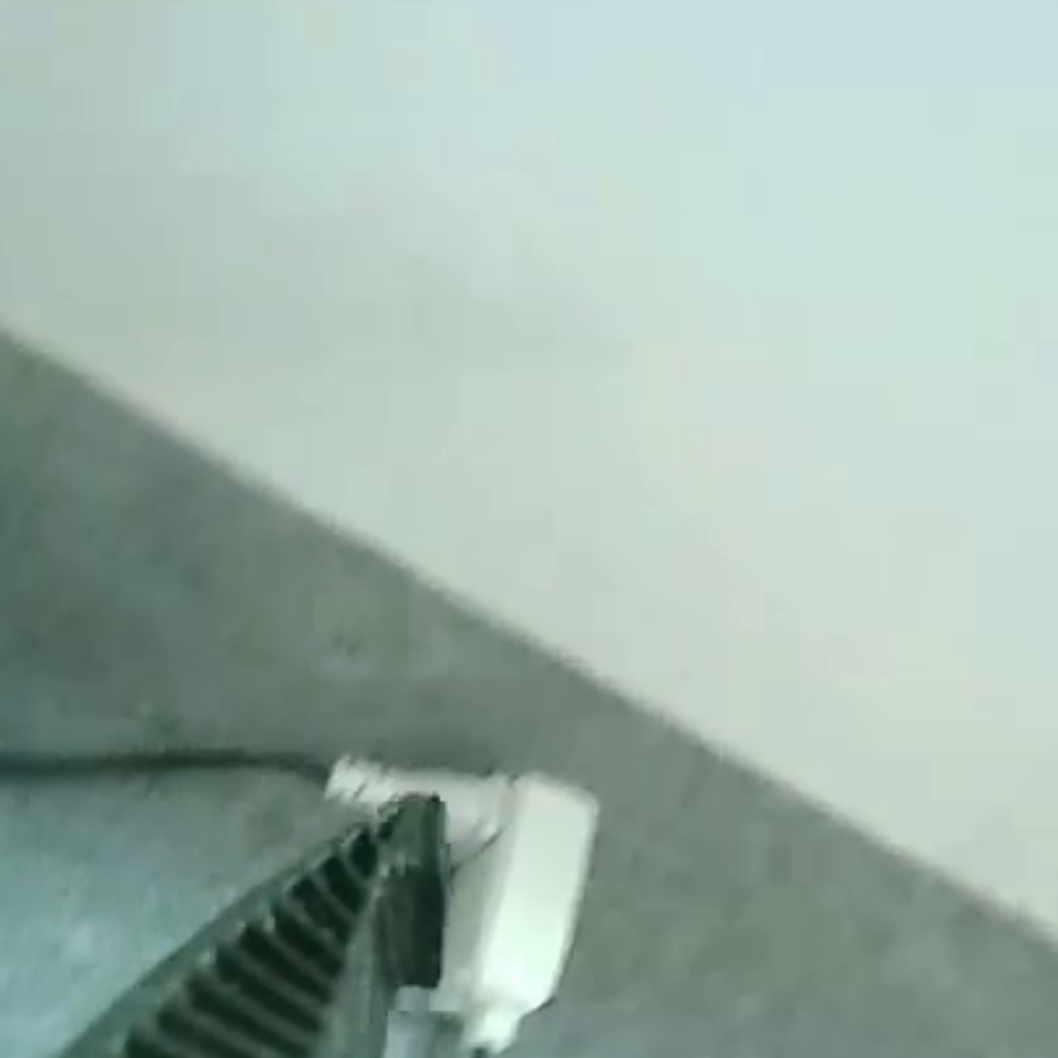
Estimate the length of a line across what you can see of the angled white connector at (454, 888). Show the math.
True span ≈ 4.9 cm
Endpoints: (444, 1013), (464, 776)
Span in the image = √((464 − 444)² + (1013 − 776)²) = 238 px
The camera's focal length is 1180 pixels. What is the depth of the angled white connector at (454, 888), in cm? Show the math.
Depth = focal length × true span ÷ span in the image = 1180 × 4.9 ÷ 238 = 24.3 cm
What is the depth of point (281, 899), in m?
0.100
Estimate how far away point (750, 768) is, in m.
0.328
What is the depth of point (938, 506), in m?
0.243
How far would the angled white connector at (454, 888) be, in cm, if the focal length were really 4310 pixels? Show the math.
Depth = focal length × true span ÷ span in the image = 4310 × 4.9 ÷ 238 = 88.7 cm
